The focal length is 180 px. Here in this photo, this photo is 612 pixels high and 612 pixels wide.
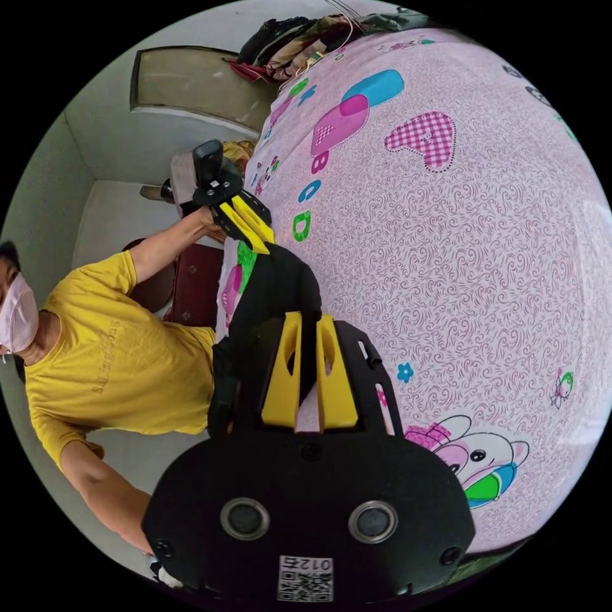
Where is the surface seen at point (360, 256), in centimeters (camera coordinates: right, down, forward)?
(5.5, -5.0, 17.2)

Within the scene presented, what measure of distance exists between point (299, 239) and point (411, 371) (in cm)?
21.8

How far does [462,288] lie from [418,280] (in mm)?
36

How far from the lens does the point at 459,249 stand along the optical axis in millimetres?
102

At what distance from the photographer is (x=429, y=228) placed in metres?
0.120

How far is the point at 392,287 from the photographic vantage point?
14.5 centimetres

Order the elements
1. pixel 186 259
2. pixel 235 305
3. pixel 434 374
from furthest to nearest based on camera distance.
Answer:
pixel 186 259 → pixel 235 305 → pixel 434 374

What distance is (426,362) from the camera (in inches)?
4.58

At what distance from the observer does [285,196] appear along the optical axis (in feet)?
0.986

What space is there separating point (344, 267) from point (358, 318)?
5.7 cm

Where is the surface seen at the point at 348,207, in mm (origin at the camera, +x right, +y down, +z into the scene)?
(48, -114, 187)

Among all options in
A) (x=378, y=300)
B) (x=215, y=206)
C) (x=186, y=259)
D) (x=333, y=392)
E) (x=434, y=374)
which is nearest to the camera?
(x=333, y=392)

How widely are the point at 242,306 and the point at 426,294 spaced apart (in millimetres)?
286

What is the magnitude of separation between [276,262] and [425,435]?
26.1 cm

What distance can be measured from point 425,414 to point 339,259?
17.3 centimetres

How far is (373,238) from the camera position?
16.2cm

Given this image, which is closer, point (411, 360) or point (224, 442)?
point (224, 442)

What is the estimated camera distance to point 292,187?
0.948 feet

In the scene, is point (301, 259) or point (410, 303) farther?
point (301, 259)

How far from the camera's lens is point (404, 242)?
0.138m

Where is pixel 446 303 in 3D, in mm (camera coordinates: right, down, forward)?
(105, -3, 110)

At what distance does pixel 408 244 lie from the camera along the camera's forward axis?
135 mm

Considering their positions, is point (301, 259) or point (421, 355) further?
point (301, 259)
